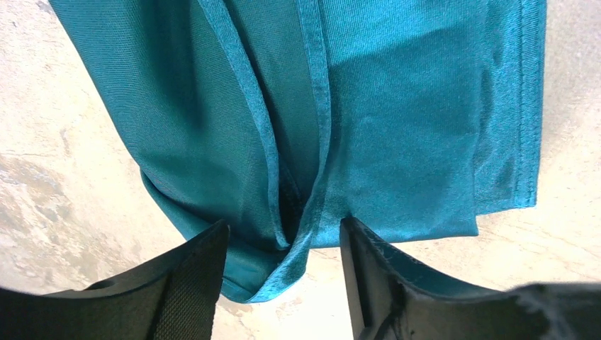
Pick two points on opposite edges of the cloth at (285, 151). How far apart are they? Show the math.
Real span ≈ 17.5 cm
Edges: (129, 151), (538, 151)
Apparent span = 538 - 129 = 409 px
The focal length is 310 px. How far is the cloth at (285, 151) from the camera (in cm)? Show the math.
Depth = focal length × real span / apparent span = 310 × 17.5 / 409 = 13.3 cm
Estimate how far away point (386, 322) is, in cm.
8.8
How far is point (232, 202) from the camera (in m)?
0.145
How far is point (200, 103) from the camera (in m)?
0.125
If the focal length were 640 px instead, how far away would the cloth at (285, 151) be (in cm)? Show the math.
Depth = focal length × real span / apparent span = 640 × 17.5 / 409 = 27.4 cm
